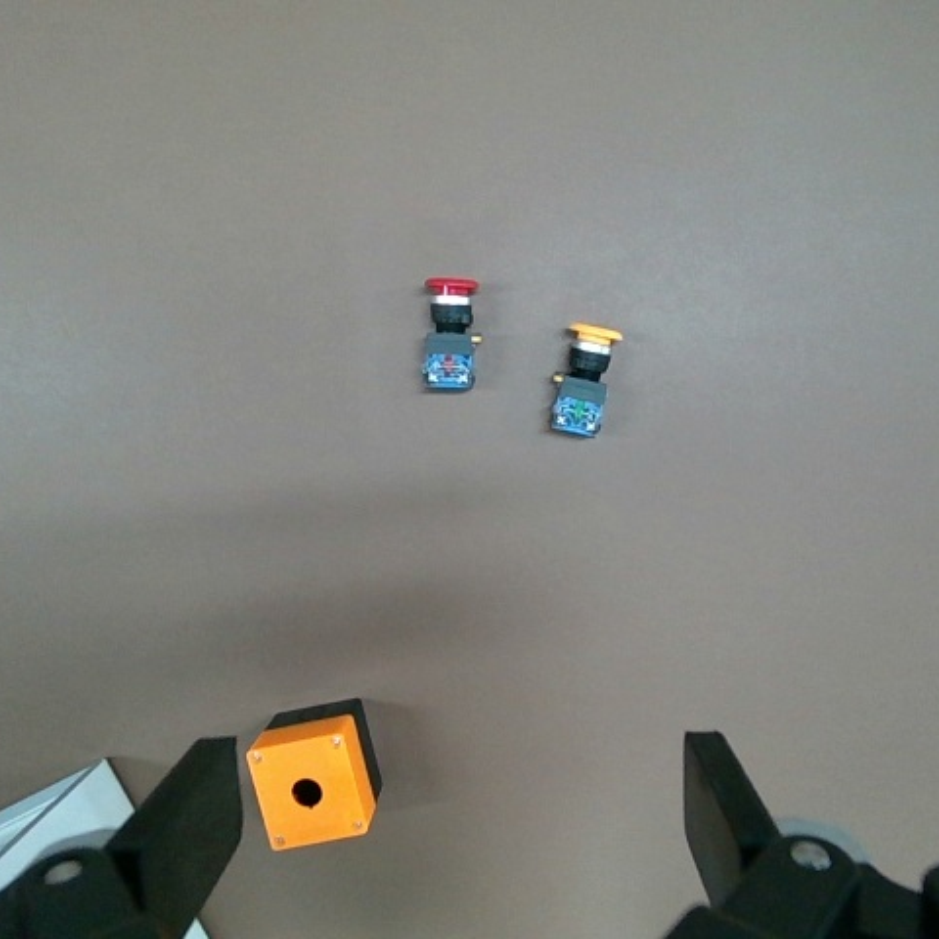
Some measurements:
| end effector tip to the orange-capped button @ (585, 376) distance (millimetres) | 404 |
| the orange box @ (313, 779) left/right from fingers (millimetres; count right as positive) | -126 |
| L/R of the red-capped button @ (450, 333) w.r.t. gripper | left |
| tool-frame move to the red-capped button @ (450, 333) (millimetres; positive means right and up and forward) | (-29, 114, 390) |
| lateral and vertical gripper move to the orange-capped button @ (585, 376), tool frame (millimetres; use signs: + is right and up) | (68, 84) |
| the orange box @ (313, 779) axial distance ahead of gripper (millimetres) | 350 |
